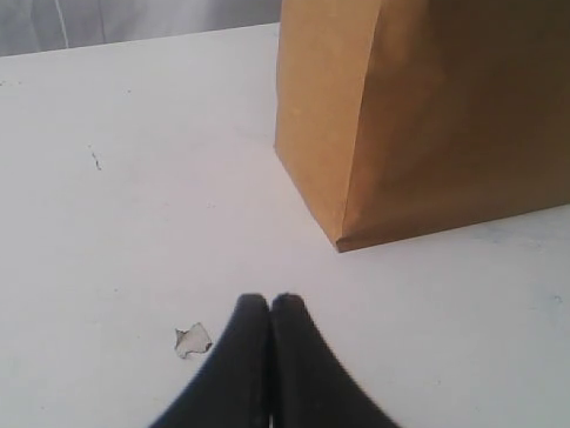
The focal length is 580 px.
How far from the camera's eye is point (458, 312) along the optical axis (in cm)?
36.1

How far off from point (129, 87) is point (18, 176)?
0.567 ft

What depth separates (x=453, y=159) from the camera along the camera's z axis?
365 millimetres

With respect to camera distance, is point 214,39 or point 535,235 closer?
point 535,235

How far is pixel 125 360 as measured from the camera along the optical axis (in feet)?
1.056

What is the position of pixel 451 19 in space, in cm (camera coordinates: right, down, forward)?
(8.5, -9.9, 29.6)

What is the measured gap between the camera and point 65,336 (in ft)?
1.093

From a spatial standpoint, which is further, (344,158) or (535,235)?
(535,235)

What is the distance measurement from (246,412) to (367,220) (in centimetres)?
31.3

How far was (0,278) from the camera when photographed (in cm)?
37.0

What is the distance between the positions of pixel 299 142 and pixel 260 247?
3.37 inches

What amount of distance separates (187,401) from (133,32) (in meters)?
0.763

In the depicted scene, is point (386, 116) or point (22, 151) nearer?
point (386, 116)

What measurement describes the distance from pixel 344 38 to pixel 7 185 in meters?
0.293

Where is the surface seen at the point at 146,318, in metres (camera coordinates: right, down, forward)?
(-0.083, 0.062, 0.347)

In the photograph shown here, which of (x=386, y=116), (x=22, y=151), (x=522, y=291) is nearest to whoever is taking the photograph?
(x=386, y=116)

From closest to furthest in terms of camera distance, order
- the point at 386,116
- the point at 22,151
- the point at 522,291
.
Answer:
the point at 386,116, the point at 522,291, the point at 22,151

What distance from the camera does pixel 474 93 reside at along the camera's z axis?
1.094 feet

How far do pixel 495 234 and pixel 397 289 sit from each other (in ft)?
0.324

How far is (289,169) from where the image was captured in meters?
0.465

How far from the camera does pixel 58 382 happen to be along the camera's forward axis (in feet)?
1.010

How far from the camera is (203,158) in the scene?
491mm

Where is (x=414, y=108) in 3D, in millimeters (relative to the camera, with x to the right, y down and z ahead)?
(73, -60, 330)
